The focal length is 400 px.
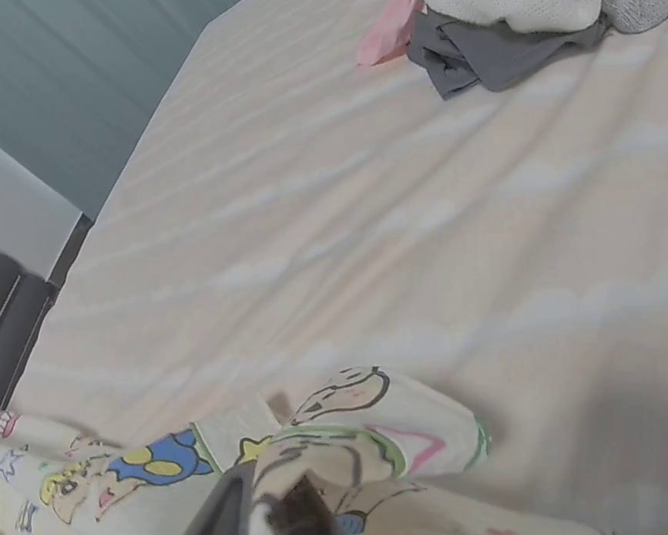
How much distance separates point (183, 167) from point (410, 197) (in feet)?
1.114

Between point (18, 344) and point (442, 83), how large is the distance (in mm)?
1932

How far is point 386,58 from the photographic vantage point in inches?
13.40

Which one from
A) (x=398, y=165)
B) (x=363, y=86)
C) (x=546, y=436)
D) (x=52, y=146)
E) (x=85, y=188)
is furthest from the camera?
(x=85, y=188)

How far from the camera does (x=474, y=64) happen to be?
24.4cm

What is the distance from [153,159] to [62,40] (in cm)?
121.9

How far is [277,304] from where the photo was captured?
0.789ft

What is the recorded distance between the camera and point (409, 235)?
0.719 ft

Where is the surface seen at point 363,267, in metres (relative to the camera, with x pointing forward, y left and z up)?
(0.223, -0.016, 0.000)

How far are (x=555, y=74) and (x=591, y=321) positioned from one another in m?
0.166

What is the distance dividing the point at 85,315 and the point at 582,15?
515mm

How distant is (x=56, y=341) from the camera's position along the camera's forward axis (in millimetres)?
399

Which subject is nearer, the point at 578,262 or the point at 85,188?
the point at 578,262

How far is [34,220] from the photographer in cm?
162.9

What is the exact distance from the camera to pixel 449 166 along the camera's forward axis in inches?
9.12

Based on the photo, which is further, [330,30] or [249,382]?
[330,30]

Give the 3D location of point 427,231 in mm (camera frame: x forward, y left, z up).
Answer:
(214, -50, 19)

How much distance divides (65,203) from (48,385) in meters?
1.903

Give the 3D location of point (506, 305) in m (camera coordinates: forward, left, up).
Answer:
(0.170, -0.075, -0.016)

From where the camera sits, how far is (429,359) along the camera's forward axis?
0.573 feet

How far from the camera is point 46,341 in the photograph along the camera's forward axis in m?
0.418

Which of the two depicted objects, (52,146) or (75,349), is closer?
(75,349)

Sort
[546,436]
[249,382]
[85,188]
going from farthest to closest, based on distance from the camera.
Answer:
[85,188], [249,382], [546,436]
